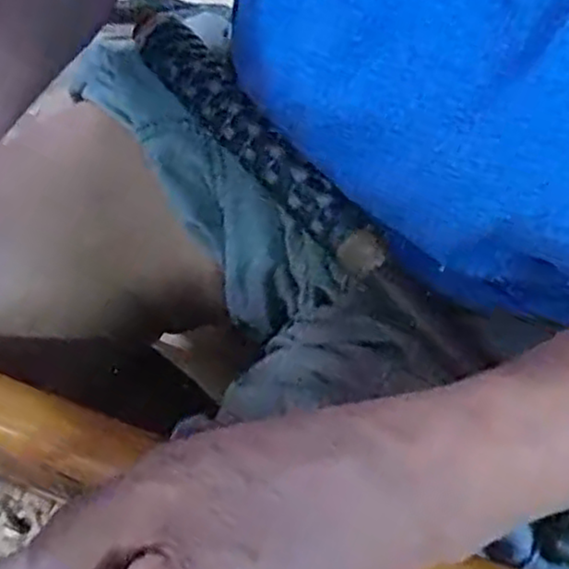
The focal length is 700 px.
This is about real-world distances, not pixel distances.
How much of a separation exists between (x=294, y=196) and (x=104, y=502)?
0.162 metres

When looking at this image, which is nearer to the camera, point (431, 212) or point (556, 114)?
point (556, 114)

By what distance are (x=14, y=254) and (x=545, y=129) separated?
0.226 m

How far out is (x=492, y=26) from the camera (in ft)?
0.759

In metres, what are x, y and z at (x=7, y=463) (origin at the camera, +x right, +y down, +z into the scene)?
(-0.101, 0.064, 0.254)

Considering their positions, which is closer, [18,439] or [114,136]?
[18,439]

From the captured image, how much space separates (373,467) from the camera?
0.656ft

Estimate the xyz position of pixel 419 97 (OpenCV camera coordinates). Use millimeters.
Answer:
(49, -69, 255)

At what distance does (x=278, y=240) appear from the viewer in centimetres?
34.9

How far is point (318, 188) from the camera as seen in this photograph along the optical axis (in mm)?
309

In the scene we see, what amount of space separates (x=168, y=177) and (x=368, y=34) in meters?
0.128

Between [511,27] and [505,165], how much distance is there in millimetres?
47

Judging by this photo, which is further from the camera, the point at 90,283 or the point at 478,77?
the point at 90,283

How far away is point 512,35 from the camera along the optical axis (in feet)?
0.749

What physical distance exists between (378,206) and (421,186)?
21mm

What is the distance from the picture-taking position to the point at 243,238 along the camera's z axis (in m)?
0.348

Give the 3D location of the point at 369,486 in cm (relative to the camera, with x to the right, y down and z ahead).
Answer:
(2.2, 5.3, 19.9)

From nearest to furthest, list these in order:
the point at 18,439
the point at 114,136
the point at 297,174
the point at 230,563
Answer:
the point at 230,563 → the point at 18,439 → the point at 297,174 → the point at 114,136

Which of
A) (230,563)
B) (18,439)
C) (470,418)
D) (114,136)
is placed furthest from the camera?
(114,136)

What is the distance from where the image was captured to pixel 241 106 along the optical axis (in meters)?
0.326

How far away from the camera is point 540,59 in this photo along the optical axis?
22.6 cm

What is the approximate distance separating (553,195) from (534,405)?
77 mm

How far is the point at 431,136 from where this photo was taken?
0.258 m
